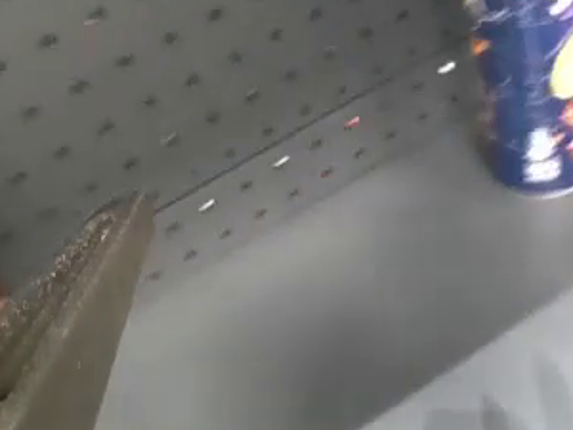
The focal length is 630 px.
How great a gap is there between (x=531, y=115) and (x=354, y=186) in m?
0.125

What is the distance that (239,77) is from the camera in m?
0.336

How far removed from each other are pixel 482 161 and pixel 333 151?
9.4cm

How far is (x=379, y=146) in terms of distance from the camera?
1.326 ft

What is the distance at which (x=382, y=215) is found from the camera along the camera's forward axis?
1.247 feet

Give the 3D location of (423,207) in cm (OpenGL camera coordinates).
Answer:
(8.4, 0.5, -37.4)

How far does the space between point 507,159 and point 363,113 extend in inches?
3.60

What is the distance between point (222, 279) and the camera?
1.250 ft

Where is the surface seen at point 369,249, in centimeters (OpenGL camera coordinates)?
(5.0, -2.0, -36.6)

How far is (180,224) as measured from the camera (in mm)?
371

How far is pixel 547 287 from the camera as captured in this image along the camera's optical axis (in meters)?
0.311

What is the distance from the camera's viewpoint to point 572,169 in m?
0.338

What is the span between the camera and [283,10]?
1.068 ft

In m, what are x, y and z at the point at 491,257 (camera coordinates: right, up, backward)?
(0.114, -0.023, -0.334)

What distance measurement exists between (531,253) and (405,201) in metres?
0.085

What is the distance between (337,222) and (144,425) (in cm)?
16.2

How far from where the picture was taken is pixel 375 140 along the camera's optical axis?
40.0 cm

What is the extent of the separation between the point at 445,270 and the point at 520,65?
0.374 feet
